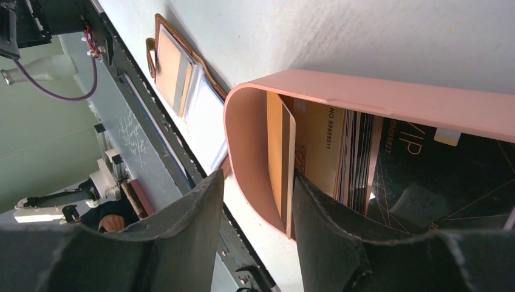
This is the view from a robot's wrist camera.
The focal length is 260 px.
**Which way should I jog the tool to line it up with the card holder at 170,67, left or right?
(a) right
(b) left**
b

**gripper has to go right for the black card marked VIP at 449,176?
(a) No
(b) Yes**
b

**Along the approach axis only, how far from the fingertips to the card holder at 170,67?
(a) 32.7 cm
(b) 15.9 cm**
b

